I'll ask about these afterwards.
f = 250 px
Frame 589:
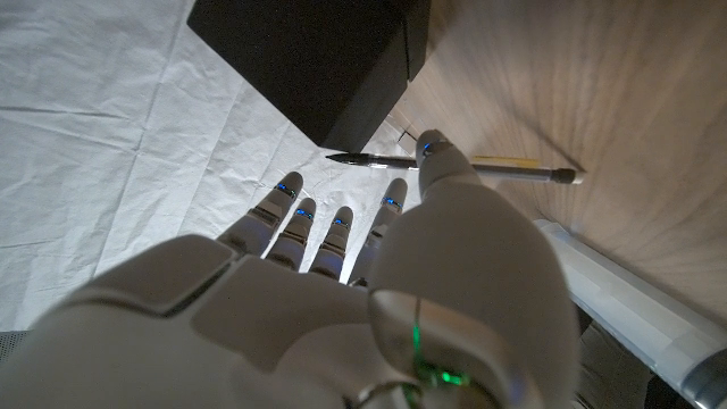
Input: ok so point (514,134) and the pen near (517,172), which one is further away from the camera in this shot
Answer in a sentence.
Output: Comparing point (514,134) with the pen near (517,172), the object at greater depth is point (514,134).
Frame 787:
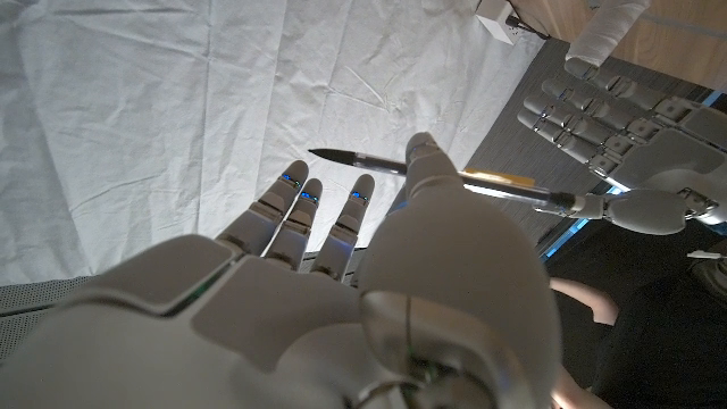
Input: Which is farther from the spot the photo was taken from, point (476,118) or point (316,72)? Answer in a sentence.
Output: Of the two, point (476,118) and point (316,72), the farther is point (476,118).
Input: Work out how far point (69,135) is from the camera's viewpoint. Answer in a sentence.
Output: Point (69,135) lies at roughly 382 millimetres from the camera.
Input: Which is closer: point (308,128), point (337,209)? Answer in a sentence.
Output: Of point (337,209) and point (308,128), the one nearer the lens is point (308,128).
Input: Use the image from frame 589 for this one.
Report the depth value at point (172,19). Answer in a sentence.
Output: The range from the camera to point (172,19) is 373 millimetres.
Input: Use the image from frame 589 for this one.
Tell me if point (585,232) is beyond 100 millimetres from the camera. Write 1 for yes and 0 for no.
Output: 1
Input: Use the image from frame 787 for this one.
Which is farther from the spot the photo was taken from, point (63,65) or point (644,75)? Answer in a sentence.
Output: Out of point (63,65) and point (644,75), the one further from the camera is point (644,75).
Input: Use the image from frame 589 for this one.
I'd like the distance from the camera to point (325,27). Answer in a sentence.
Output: Point (325,27) sits 101 millimetres from the camera.
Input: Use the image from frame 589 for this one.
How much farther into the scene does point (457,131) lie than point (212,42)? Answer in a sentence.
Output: Compared with point (212,42), point (457,131) is farther from the lens by 161 millimetres.
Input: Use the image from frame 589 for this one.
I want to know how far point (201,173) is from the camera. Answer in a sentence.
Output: Along the camera's viewing axis, point (201,173) is 535 millimetres out.
